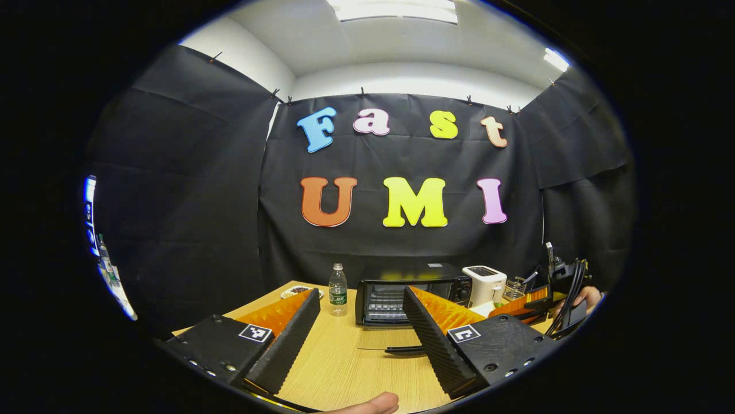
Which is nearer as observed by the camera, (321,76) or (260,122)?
(260,122)

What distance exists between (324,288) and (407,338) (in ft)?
1.68

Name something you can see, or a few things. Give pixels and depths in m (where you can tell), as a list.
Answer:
- small plate (296, 290)
- black electric oven (422, 275): 0.519 m
- water bottle (337, 290)
- door handle (402, 349)

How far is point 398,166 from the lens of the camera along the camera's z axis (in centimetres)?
101.7

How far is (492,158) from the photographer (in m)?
0.96

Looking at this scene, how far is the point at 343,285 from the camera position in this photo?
0.56 meters

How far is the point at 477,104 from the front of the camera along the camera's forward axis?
101.7 centimetres

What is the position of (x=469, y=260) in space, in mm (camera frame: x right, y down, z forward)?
(579, 320, 876)

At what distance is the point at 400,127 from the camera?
1.04 meters

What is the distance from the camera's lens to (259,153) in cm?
92.0

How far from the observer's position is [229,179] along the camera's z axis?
750 mm

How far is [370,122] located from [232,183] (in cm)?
91.4

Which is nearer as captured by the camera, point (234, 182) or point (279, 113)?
point (234, 182)

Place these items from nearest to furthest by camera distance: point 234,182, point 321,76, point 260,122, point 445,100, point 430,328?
point 430,328
point 234,182
point 260,122
point 445,100
point 321,76

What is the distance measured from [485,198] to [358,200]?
75.6cm

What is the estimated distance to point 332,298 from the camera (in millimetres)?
545

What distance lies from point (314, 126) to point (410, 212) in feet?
2.82

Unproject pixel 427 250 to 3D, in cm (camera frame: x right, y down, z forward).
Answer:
(32.9, 24.6, 92.2)
